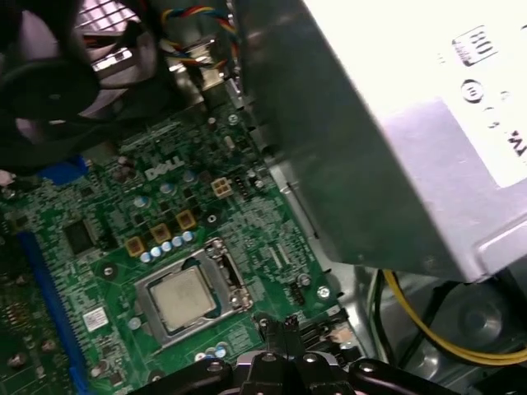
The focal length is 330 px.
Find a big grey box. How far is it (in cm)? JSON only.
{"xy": [395, 157], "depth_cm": 8.1}
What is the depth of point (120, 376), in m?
0.202
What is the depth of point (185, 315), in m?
0.205
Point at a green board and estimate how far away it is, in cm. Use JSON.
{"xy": [106, 248], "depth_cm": 20.8}
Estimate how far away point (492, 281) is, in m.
0.226
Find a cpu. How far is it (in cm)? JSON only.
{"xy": [183, 296], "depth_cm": 20.6}
